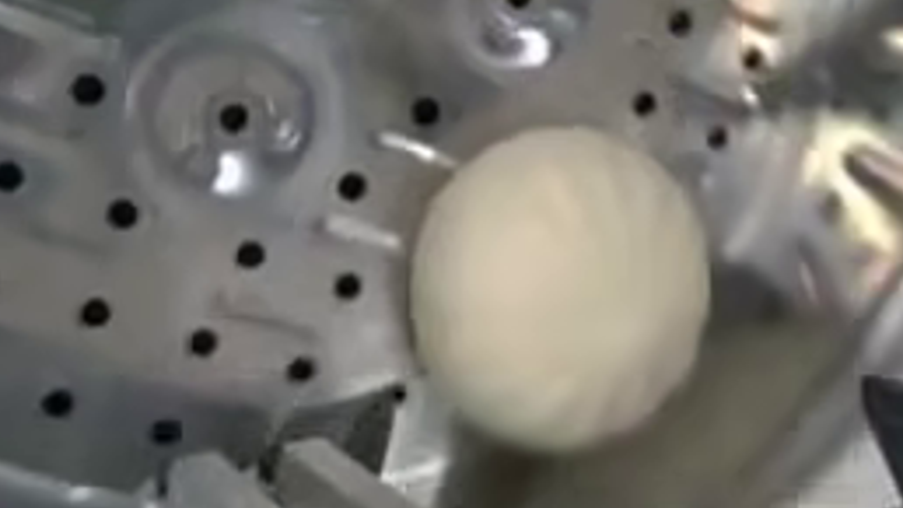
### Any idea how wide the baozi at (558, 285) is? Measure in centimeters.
6.9 cm wide.

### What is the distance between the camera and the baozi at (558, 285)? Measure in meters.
About 0.260 m.

